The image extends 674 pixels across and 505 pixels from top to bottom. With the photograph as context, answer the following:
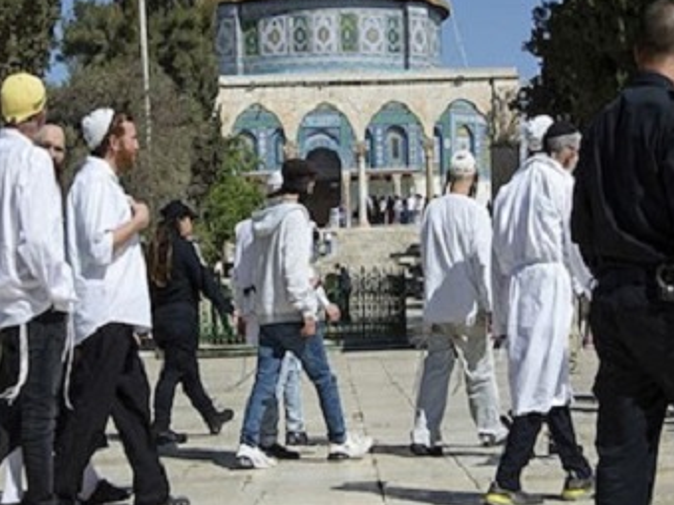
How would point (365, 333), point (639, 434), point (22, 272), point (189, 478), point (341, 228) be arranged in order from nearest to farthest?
point (639, 434), point (22, 272), point (189, 478), point (365, 333), point (341, 228)

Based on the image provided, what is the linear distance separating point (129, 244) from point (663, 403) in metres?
2.72

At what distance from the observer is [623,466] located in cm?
458

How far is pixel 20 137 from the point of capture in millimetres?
5869

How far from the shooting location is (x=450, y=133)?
62987 millimetres

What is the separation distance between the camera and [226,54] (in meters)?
65.4

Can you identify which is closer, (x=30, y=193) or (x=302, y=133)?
(x=30, y=193)

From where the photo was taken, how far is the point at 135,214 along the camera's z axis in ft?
21.3

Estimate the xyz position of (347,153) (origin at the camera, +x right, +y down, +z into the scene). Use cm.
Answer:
(47, -430, 6341)

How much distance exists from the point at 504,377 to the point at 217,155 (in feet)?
84.3

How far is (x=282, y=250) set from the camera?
8124mm

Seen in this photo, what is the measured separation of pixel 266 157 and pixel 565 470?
56107 mm

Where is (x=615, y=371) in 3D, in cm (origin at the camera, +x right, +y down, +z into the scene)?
(89, 38, 467)

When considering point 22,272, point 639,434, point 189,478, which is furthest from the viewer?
point 189,478

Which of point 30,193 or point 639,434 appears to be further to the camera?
point 30,193

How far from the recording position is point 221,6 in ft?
214

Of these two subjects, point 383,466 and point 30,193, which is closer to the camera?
point 30,193

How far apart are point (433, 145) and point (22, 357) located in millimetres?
57407

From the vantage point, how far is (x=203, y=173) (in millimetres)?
37951

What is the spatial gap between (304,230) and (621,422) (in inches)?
151

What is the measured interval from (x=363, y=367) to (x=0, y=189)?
37.0 ft

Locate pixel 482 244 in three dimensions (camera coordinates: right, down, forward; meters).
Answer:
(0.82, -0.04, 8.25)

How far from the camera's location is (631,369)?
4643 mm
